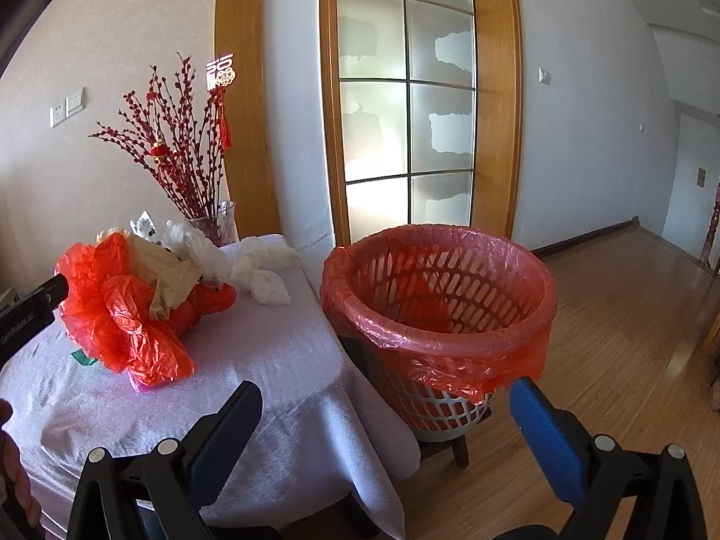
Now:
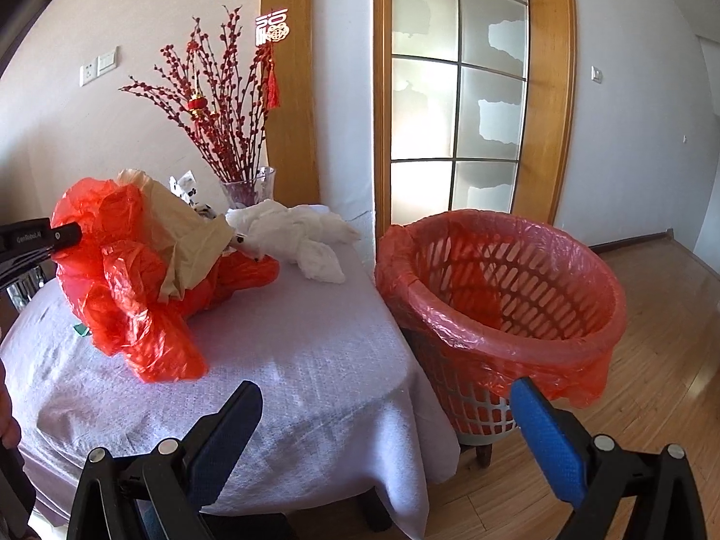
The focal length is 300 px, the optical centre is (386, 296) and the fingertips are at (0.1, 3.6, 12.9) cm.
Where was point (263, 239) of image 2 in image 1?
[220, 271]
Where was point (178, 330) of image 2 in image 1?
[169, 339]
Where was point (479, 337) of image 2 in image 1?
[402, 336]
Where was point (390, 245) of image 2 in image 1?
[331, 266]
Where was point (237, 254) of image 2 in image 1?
[201, 285]
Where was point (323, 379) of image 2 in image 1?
[273, 380]
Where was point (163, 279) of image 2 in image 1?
[151, 301]
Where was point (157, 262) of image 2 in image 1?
[145, 287]
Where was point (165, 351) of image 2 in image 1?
[160, 357]
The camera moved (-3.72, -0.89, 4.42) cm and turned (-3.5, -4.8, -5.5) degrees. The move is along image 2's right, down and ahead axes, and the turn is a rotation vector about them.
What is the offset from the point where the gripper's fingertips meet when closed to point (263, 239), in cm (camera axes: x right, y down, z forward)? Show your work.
In image 1: (220, 271)
Lens distortion: too large to triangulate
Depth by eye ≈ 26.1 cm
Right of the camera ≈ -11.5 cm
Down from the camera ≈ -5.4 cm
From the fingertips = (right, down, depth) - fingertips = (-11.5, -5.4, 26.1) - (0.1, 3.6, 12.9) = (-11.6, -9.0, 13.2) cm
If I closed now, would that point be between the fingertips? no
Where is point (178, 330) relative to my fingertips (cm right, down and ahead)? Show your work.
In image 1: (169, 339)
Lens distortion: too large to triangulate
Depth by eye ≈ 16.6 cm
Right of the camera ≈ -14.0 cm
Down from the camera ≈ 2.3 cm
From the fingertips = (right, down, depth) - fingertips = (-14.0, 2.3, 16.6) - (0.1, 3.6, 12.9) = (-14.1, -1.3, 3.7) cm
If I closed now, would that point be between the fingertips? no
